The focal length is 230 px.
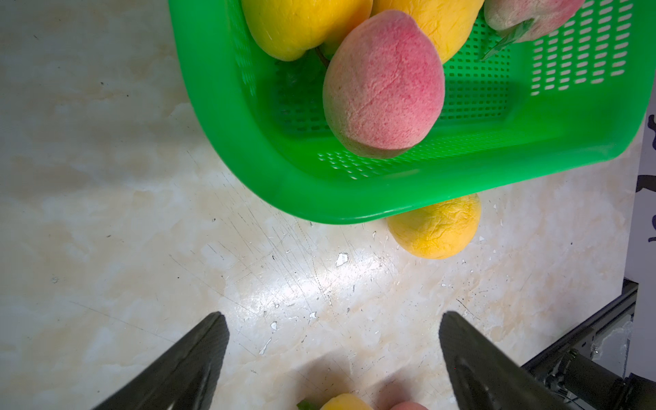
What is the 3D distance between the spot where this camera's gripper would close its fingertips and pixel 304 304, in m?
0.123

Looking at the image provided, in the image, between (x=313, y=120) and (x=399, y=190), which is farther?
(x=313, y=120)

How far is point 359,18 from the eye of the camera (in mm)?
130

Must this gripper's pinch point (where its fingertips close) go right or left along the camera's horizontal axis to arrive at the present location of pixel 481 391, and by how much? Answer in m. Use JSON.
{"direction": "right", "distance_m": 0.049}

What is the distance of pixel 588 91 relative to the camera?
0.768ft

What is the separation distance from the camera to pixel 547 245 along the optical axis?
35.6cm

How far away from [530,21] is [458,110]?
92 millimetres

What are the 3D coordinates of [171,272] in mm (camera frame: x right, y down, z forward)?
(-114, 50, 164)

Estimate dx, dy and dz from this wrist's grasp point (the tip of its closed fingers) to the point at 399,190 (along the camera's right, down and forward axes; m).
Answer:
(0.035, -0.054, 0.018)

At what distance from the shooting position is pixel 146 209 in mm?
153

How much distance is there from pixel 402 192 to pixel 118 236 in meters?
0.180

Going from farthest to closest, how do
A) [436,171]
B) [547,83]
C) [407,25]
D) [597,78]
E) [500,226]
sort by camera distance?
1. [500,226]
2. [547,83]
3. [597,78]
4. [436,171]
5. [407,25]

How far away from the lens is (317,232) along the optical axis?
0.204 meters

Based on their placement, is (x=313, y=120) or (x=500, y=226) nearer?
(x=313, y=120)

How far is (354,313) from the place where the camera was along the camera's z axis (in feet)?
0.762

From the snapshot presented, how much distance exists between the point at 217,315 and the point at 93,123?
5.41 inches

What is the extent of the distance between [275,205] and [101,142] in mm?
132

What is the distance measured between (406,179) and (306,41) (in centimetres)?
9.2

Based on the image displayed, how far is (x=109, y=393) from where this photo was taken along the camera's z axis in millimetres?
160

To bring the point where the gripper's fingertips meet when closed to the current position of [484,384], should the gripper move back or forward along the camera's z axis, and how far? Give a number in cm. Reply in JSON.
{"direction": "back", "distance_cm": 2.6}

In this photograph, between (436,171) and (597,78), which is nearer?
(436,171)

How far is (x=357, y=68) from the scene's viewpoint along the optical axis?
11.4 cm

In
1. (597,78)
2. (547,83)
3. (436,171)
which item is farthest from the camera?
(547,83)

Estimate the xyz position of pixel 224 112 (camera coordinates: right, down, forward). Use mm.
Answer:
(-37, -28, 80)

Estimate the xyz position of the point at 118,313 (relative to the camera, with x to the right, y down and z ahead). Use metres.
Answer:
(-0.143, 0.074, 0.155)

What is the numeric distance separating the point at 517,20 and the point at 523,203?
8.41 inches

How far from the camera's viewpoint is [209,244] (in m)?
0.171
